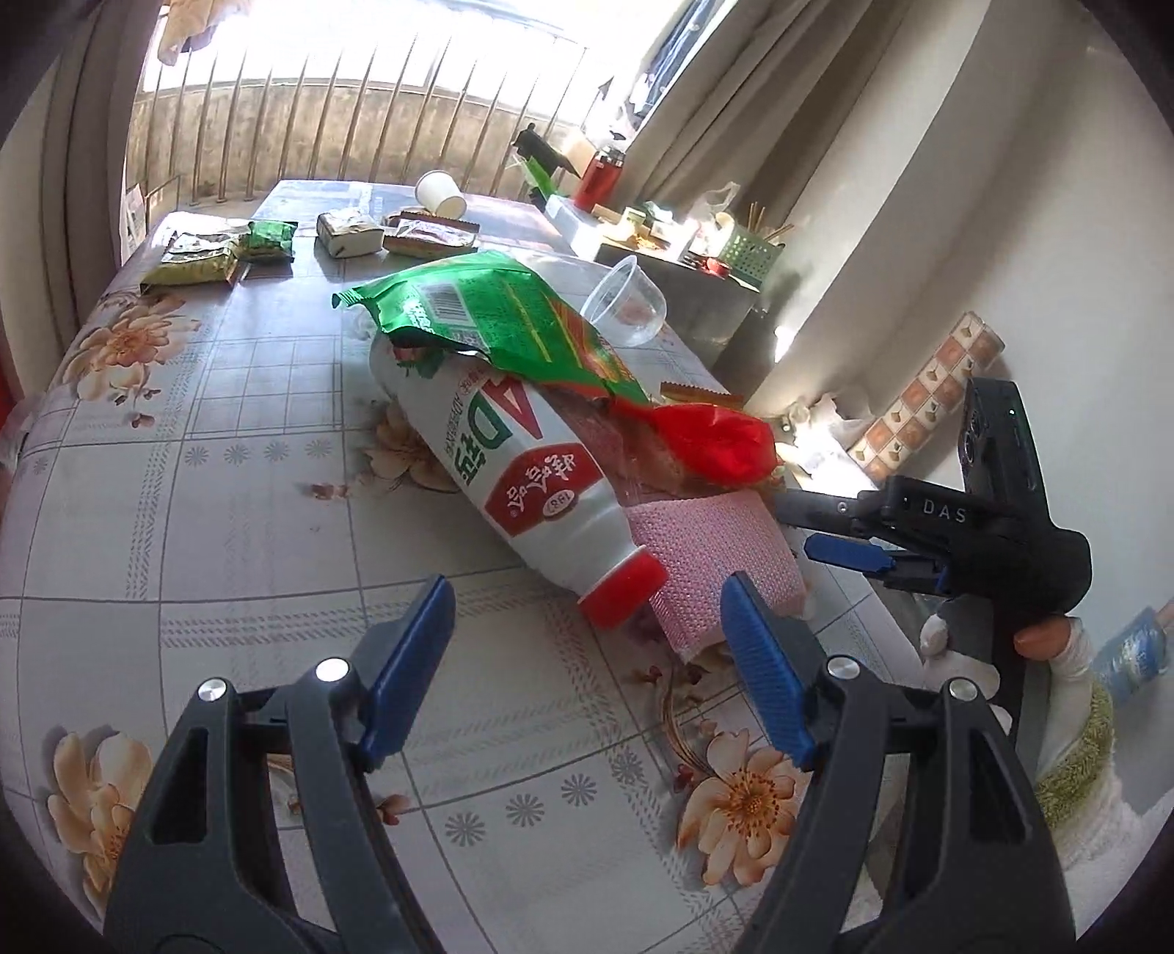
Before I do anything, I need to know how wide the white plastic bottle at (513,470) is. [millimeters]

56 mm

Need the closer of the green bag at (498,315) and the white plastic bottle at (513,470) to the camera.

The white plastic bottle

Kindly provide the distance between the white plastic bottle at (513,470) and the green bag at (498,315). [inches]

3.6 in

